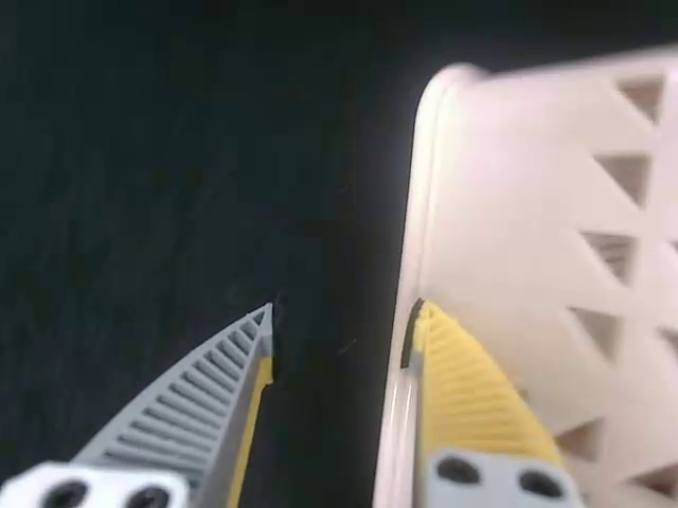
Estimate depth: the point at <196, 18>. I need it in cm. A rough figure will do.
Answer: 15 centimeters.
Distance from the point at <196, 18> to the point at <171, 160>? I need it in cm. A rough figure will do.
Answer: 4 centimeters.
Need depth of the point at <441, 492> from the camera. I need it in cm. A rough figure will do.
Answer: 7 centimeters.
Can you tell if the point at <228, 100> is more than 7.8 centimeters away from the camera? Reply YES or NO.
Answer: YES.
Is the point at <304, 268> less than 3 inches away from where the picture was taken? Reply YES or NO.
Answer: NO.
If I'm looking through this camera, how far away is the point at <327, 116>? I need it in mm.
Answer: 155 millimeters.
